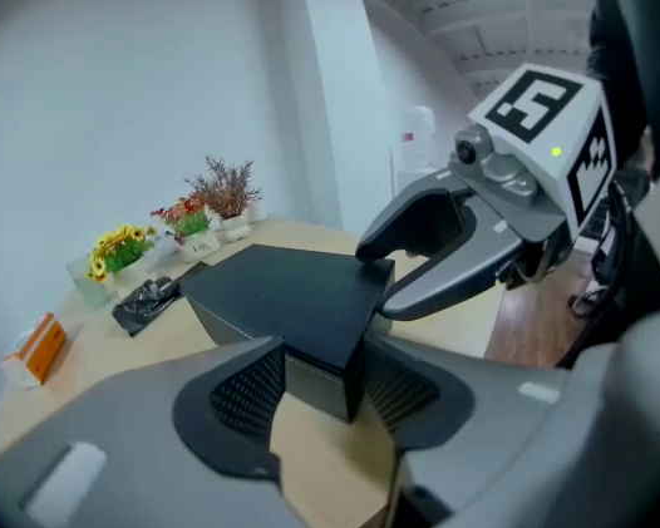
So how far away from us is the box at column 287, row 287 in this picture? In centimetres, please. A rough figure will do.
The box at column 287, row 287 sits about 17 centimetres away.
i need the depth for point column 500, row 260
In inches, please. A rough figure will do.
Close to 3 inches.
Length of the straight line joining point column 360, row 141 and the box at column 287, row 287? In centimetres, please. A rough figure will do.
Straight line: 109 centimetres.
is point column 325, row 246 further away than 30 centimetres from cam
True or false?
true
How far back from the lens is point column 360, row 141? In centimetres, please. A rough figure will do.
That's 95 centimetres.
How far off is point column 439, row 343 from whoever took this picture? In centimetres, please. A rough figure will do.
The depth is 20 centimetres.
